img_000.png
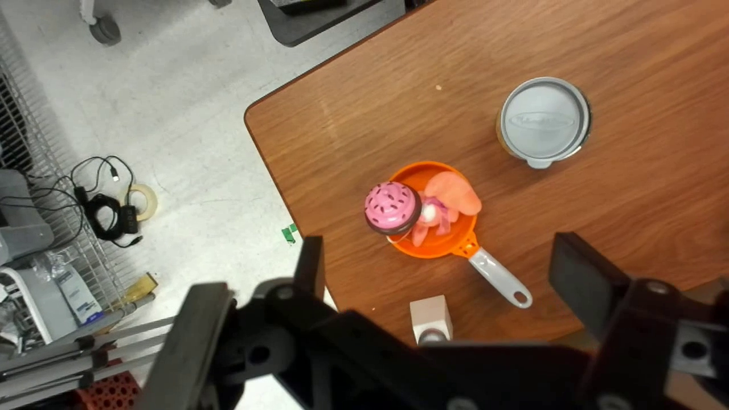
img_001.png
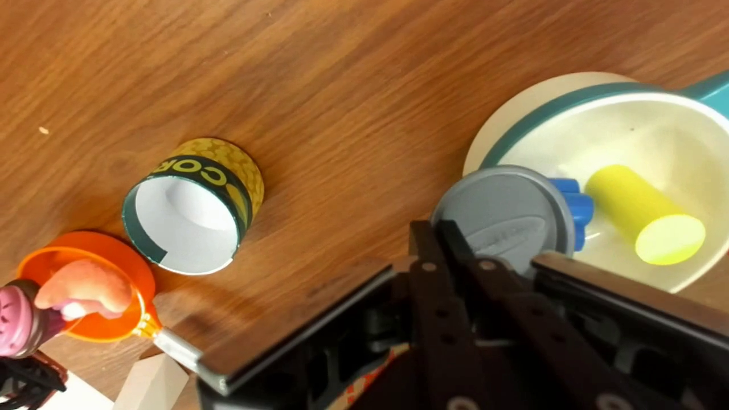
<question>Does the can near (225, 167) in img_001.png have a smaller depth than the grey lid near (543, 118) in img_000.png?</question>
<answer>yes</answer>
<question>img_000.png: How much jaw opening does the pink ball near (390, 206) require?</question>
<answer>4.7 centimetres</answer>
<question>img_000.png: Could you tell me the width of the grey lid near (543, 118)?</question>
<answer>6.9 centimetres</answer>
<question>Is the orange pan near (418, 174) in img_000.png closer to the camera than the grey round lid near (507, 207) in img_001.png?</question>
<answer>no</answer>
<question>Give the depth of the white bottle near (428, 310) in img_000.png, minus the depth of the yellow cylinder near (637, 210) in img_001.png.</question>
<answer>16.9 centimetres</answer>
